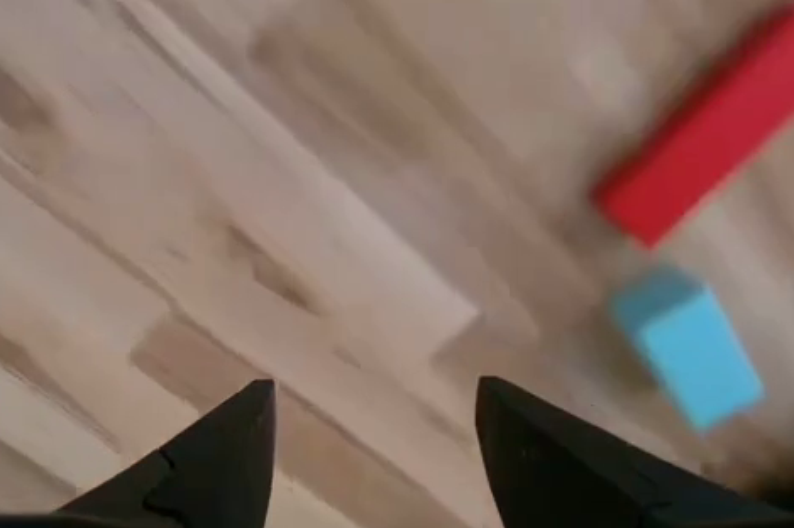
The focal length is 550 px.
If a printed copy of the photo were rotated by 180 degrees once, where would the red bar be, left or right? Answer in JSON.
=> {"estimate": "left"}
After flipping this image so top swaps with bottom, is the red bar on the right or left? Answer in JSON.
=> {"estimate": "right"}
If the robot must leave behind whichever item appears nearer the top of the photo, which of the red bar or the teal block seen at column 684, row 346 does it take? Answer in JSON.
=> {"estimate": "the teal block"}
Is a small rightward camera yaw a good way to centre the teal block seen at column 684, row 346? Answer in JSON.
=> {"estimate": "yes"}
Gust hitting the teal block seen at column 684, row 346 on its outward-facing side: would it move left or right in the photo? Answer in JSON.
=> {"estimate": "left"}
